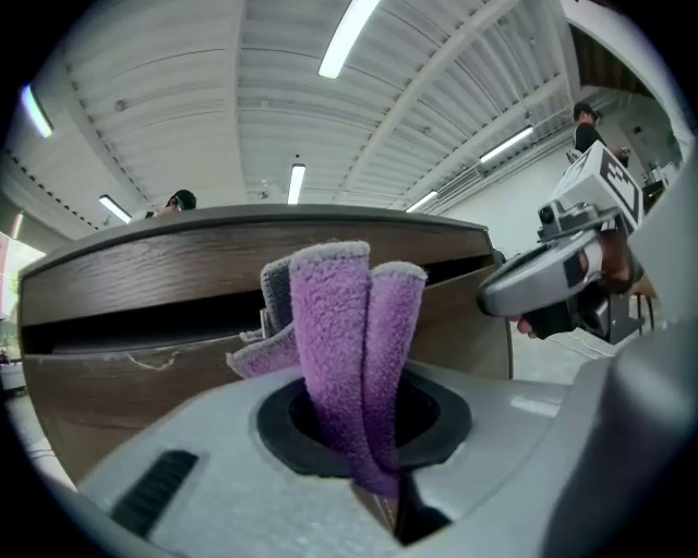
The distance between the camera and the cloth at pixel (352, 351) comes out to 75 millimeters.
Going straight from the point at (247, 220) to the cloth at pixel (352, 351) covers 111 millimeters.
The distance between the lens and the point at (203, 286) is 82 millimeters.
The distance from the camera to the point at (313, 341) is 74 millimeters.
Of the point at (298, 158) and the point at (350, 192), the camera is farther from the point at (350, 192).
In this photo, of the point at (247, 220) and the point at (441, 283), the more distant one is the point at (441, 283).
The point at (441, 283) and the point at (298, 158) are 2954 millimeters apart.
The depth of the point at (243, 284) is 94 millimeters.
